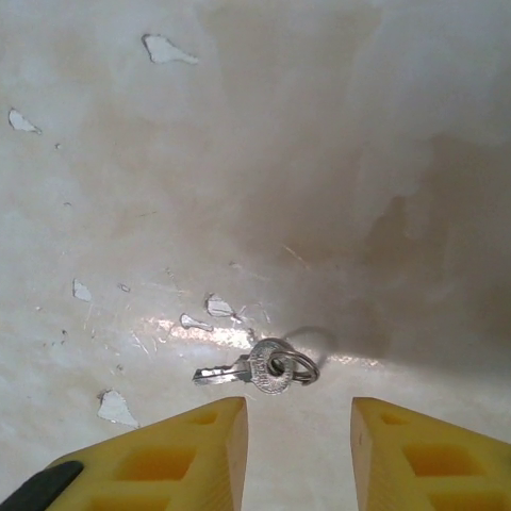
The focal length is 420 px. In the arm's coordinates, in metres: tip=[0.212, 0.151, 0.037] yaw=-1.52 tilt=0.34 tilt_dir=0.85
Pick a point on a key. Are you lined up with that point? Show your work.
Key: at (250, 367)
Spot straight below the gripper: (324, 361)
Offset right in the image ≈ -0.022 m
Offset up in the image ≈ -0.005 m
Image right, in the arm's axes = (cos(yaw), sin(yaw)) = (cos(-1.52), sin(-1.52)) = (0.051, -0.999)
Image up, in the arm's axes = (-sin(yaw), cos(yaw)) = (0.999, 0.051)
Move = offset right × image right + offset up × image up = -0.022 × (0.051, -0.999) + (-0.005) × (0.999, 0.051) = (-0.006, 0.022) m
Target = tip + move = (0.212, 0.151) + (-0.006, 0.022) = (0.206, 0.173) m
Length of the move = √((-0.006)² + 0.022²) = 0.023 m
Lined up (within 0.02 m)? 0.023 ≥ 0.02, so no
